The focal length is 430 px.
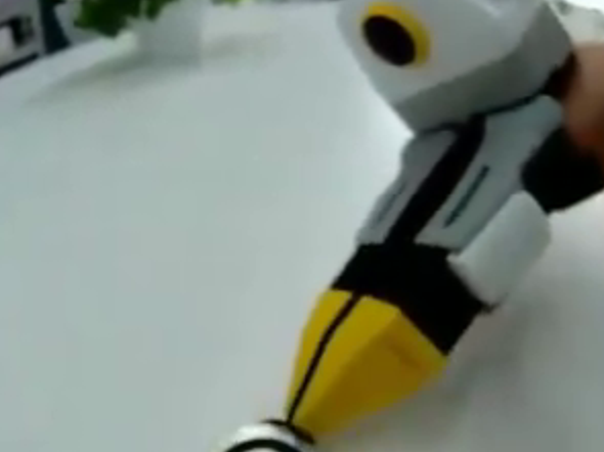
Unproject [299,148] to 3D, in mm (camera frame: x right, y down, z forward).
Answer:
(-1, -63, 351)

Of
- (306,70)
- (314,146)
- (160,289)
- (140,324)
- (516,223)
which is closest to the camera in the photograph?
(516,223)

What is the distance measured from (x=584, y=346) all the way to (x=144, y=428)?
8.00 inches

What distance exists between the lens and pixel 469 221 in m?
0.122

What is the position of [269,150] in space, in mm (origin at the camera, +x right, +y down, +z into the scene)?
(-26, -62, 350)

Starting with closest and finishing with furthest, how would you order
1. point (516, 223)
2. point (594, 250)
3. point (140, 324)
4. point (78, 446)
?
1. point (516, 223)
2. point (78, 446)
3. point (140, 324)
4. point (594, 250)

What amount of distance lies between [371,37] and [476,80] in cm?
4.1

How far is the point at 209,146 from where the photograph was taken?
1.184 ft

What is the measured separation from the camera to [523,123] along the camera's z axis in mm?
130

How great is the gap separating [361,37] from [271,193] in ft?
0.495

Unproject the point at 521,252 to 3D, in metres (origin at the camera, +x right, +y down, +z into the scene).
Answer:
(0.065, 0.006, 0.117)

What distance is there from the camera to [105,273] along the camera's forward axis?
0.224 m

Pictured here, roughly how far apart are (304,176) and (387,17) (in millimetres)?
177

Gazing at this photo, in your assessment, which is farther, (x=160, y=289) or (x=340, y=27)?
(x=160, y=289)

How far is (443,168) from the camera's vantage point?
0.161 meters

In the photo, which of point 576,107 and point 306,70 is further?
point 306,70

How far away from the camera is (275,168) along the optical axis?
32.1 cm

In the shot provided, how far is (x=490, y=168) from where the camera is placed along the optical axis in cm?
13.0

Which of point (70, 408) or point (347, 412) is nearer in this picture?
point (347, 412)

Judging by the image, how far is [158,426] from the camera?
14.7 centimetres

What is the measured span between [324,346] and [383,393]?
1.02 inches

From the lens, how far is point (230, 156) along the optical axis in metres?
0.342

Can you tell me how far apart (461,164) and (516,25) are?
0.194ft
